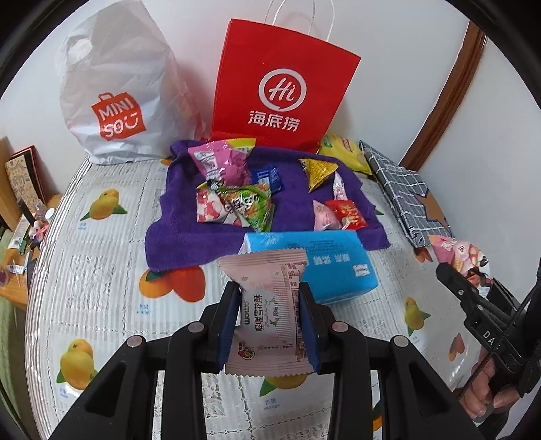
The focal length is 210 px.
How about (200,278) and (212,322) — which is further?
(200,278)

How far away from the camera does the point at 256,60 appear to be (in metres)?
0.244

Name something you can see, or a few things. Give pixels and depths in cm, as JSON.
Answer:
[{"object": "pink pastry packet", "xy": [266, 324], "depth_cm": 9.7}]

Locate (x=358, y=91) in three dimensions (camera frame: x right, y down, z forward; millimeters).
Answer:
(240, -378, 412)

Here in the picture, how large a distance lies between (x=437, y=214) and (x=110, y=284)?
760 millimetres

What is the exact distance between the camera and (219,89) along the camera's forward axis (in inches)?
11.03

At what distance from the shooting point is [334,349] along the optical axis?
0.217ft

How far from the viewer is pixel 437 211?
1.548 ft

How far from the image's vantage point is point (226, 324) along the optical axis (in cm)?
7.9

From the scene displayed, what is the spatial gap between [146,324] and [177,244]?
0.325ft

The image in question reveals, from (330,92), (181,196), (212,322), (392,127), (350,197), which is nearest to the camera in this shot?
(212,322)

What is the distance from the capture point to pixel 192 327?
7.3 cm

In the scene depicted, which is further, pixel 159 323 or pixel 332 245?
pixel 332 245

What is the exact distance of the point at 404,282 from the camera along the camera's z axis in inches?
12.30

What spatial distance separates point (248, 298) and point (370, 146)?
2.102 ft

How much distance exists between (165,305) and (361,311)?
0.258 m

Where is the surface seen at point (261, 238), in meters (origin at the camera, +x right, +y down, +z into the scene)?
(-0.006, 0.003, 0.220)

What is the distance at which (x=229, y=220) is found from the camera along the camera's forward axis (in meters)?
0.280
